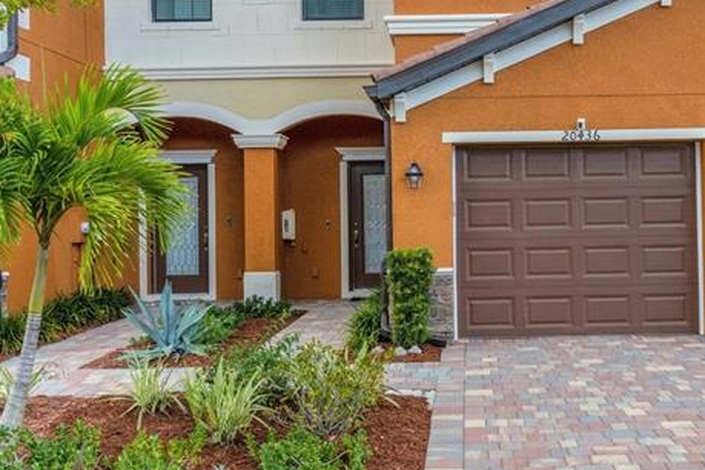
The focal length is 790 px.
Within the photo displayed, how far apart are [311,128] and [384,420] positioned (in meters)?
9.28

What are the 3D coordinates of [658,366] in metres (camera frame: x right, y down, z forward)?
(3.25, 1.40, 8.06)

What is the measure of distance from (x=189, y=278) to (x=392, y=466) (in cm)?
1049

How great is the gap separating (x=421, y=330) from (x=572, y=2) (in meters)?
4.37

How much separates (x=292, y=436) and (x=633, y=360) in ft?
14.8

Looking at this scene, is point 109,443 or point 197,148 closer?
point 109,443

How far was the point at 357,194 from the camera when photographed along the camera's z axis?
15120 mm

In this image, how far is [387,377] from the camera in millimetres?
8198

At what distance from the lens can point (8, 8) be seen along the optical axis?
5.37 meters

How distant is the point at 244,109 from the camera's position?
14.2m

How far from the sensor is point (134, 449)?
545 cm

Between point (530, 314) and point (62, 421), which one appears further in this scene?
point (530, 314)

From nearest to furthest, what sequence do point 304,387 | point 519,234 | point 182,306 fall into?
point 304,387, point 519,234, point 182,306

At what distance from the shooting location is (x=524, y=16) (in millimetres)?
9376

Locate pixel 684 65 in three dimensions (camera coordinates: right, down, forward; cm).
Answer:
(418, -214, 939)

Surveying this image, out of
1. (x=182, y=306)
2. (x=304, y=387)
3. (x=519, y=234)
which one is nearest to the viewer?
(x=304, y=387)

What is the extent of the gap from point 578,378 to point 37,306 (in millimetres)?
4891

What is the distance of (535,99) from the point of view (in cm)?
969

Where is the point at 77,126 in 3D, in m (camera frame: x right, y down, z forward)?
(-1.83, -0.75, 5.66)

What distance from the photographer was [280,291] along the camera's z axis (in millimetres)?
14927

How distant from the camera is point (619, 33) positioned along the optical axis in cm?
950

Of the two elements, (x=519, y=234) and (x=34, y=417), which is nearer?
(x=34, y=417)

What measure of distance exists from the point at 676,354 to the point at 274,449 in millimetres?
5314
